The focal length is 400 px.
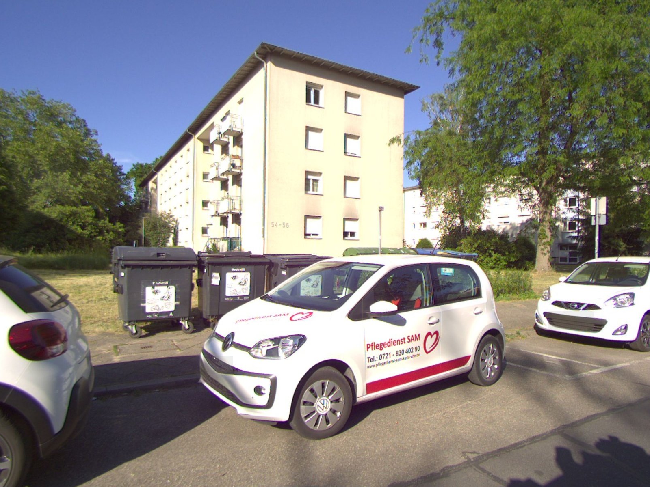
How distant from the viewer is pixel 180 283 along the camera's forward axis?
675cm

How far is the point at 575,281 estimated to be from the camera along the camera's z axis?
24.8 feet

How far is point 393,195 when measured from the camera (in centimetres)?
2944

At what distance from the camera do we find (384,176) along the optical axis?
28.9 m

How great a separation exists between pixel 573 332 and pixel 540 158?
14.9 meters

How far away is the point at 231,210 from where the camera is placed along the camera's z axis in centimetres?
2857

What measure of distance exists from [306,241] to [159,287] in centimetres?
1918

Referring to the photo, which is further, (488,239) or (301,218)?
(488,239)

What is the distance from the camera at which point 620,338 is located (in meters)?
6.77

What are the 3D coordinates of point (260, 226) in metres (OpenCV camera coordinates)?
(-3.97, -1.02, 24.49)

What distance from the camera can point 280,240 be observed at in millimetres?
24622

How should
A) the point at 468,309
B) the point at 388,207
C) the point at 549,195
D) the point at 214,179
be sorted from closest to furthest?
the point at 468,309 → the point at 549,195 → the point at 388,207 → the point at 214,179

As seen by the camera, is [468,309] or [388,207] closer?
[468,309]

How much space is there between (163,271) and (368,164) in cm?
2310

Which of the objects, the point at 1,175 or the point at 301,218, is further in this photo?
the point at 1,175

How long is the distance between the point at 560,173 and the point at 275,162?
53.1ft

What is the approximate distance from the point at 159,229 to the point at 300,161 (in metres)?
26.7

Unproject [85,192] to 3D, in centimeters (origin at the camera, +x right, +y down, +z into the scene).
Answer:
(-3365, -688, 5532)

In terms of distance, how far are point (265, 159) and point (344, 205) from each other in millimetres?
6258

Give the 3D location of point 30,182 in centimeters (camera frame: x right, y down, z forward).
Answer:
(-3755, -741, 4994)

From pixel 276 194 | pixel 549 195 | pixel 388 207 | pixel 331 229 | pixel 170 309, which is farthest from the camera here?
pixel 388 207

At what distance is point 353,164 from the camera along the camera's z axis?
2754cm

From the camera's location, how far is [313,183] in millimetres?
26300
